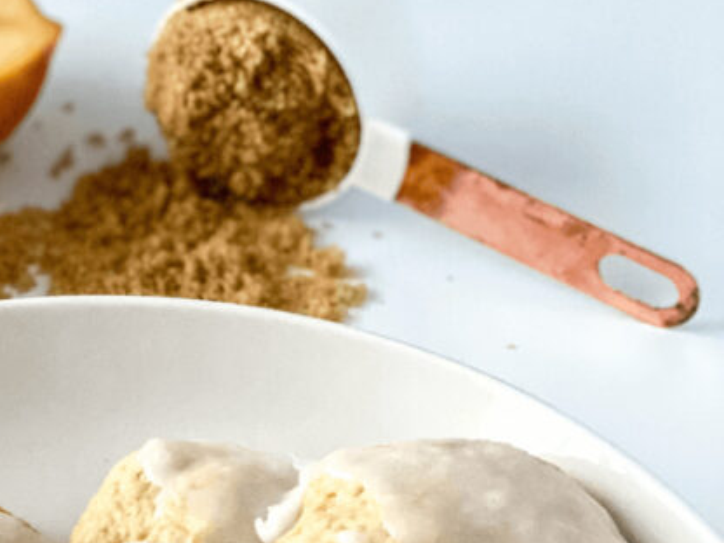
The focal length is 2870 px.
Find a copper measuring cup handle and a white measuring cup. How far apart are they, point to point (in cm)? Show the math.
Copper measuring cup handle: pixel (536, 234), depth ≈ 62.8 cm
White measuring cup: pixel (388, 119), depth ≈ 63.8 cm
Offset across the image ≈ 4.1 cm
Depth offset = 63.8 − 62.8 = 1.0 cm
Straight-line distance = √(offset across the image² + depth offset²) = √(4.1² + 1.0²) = 4.2 cm
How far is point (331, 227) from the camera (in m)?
0.65
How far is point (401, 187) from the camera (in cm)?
63.9
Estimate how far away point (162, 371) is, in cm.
56.1
